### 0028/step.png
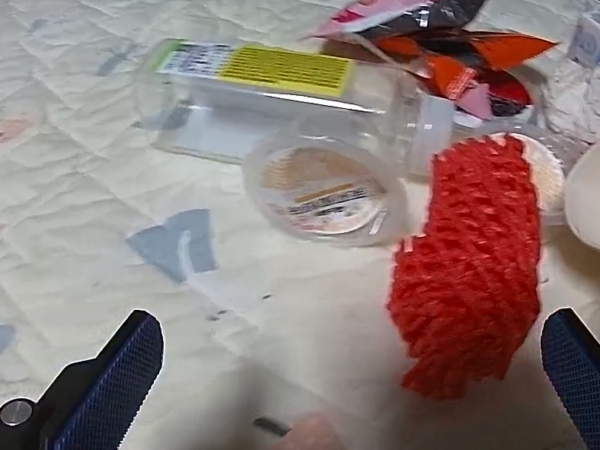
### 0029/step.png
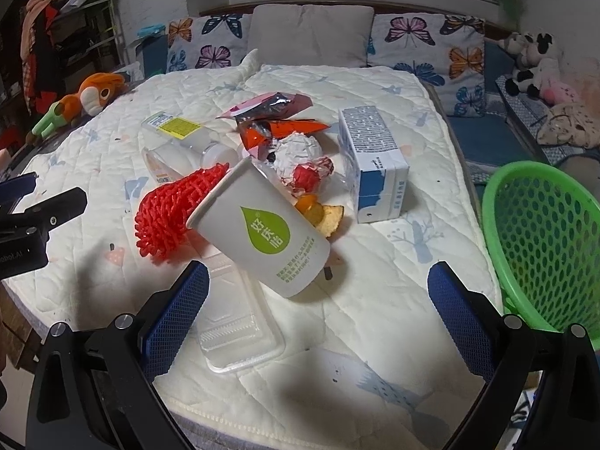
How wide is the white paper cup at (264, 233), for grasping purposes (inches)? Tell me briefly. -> Around 2.0 inches, I'd say.
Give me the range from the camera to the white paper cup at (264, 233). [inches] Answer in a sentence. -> The depth is 6.0 inches.
